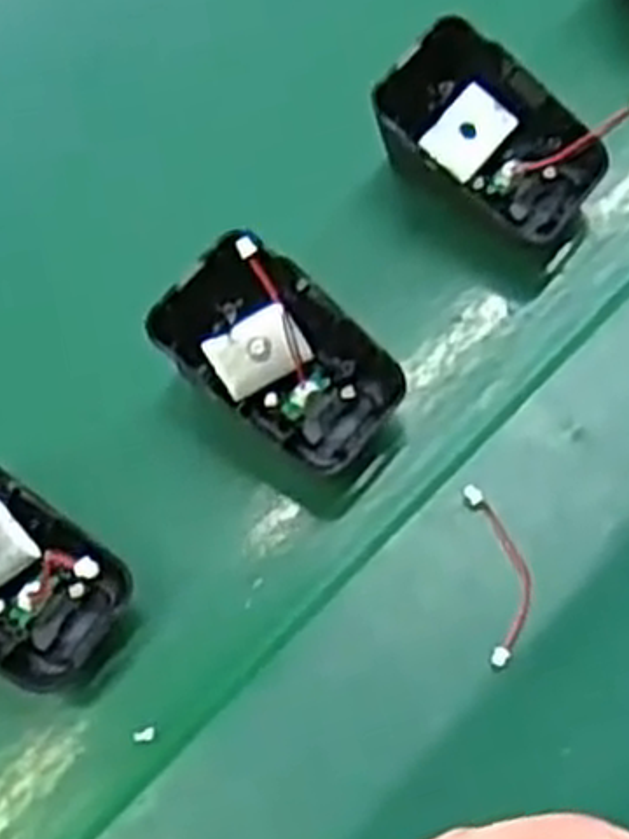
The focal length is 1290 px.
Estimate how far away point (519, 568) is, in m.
0.363
